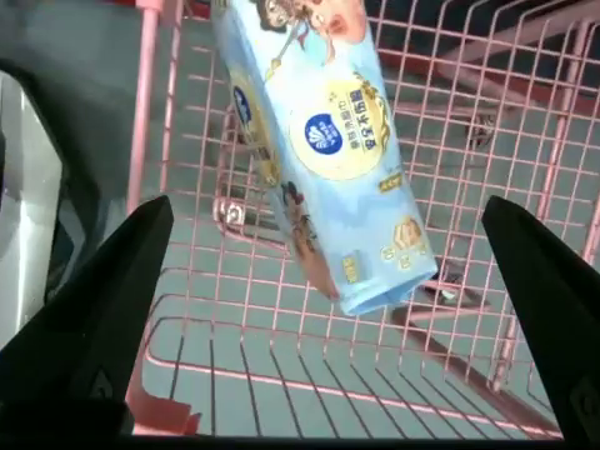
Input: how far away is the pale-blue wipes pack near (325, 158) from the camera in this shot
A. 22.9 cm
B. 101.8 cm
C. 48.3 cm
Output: A
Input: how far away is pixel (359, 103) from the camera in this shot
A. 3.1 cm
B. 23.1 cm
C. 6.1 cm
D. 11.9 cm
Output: B
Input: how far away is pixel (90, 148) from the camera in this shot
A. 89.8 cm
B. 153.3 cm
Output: A
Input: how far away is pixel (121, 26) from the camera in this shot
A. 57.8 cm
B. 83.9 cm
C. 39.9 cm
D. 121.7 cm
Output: B
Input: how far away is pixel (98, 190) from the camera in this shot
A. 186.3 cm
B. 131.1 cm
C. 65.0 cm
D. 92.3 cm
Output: D
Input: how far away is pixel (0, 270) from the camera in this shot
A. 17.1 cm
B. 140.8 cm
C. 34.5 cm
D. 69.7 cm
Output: D
